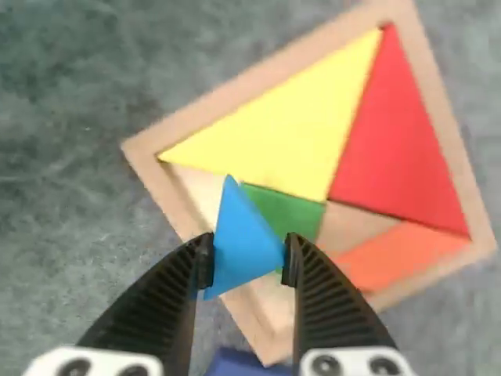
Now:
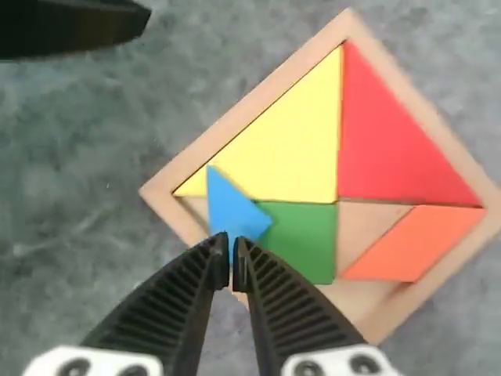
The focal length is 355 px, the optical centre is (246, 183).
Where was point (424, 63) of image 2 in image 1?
[467, 69]
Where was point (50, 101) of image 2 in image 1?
[34, 18]
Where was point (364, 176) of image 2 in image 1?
[361, 182]
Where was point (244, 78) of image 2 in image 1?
[262, 41]
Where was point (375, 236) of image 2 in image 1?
[354, 242]
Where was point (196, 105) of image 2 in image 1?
[201, 60]
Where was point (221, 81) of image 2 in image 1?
[235, 38]
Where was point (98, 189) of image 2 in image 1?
[76, 131]
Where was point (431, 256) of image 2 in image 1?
[403, 271]
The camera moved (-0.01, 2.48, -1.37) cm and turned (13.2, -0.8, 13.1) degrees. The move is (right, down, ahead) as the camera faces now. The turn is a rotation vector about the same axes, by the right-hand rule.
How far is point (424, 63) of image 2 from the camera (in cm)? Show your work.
In image 1: (467, 69)
Lens distortion: small
With the camera's turn undone = (467, 69) rotated by (-13.2, 0.8, -13.1) degrees = (439, 109)
Parallax in y = 109 − 63 = 46 px
Pixels from centre = 109 − 183 = -74 px
Depth = (focal length × move down − pixels from centre × move ahead) ÷ parallax = (355 × 2.48 − (-74) × (-1.37)) ÷ 46 = (880.4 − 101.38) ÷ 46 = 779.02 ÷ 46 = 16.9 cm
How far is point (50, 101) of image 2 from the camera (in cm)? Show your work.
In image 1: (34, 18)
Lens distortion: small
With the camera's turn undone = (34, 18) rotated by (-13.2, 0.8, -13.1) degrees = (32, 156)
Parallax in y = 156 − 101 = 55 px
Pixels from centre = 156 − 183 = -27 px
Depth = (focal length × move down − pixels from centre × move ahead) ÷ parallax = (355 × 2.48 − (-27) × (-1.37)) ÷ 55 = (880.4 − 36.99) ÷ 55 = 843.41 ÷ 55 = 15.3 cm
